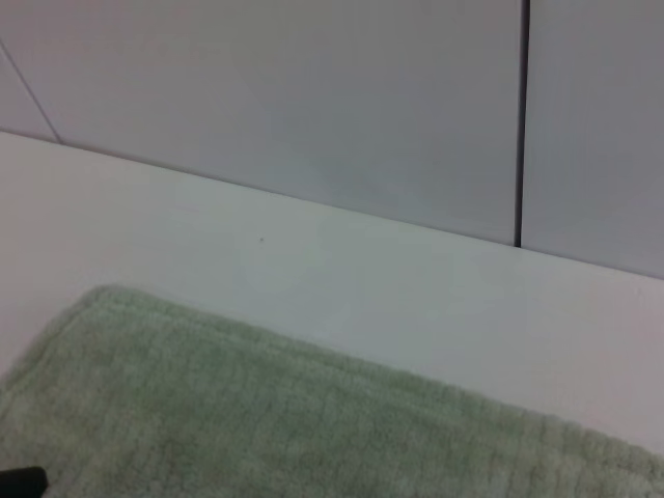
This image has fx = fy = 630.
Input: what is distance between the pale green towel at (270, 425) and the white counter at (311, 258)
Reply in plain English.
Output: As the crow flies, the pale green towel at (270, 425) to the white counter at (311, 258) is 11.5 centimetres.
Input: Depth estimate for the point at (587, 409), please. Reply in plain English.
Output: The distance from the camera to the point at (587, 409) comes out to 28.3 centimetres.
Input: closer to camera: the pale green towel at (270, 425) or the point at (144, 43)? Reply in plain English.
Output: From the camera's viewpoint, the closer of the pale green towel at (270, 425) and the point at (144, 43) is the pale green towel at (270, 425).
Input: Order the white counter at (311, 258) and the point at (226, 409) by distance to the camera: which is closest? Reply in plain English.
Output: Weighing the white counter at (311, 258) against the point at (226, 409) for camera distance, the nearer is the point at (226, 409).
Input: Check whether the distance from the camera to the point at (88, 288) exceeds 17 centimetres. (yes/no)
Output: yes
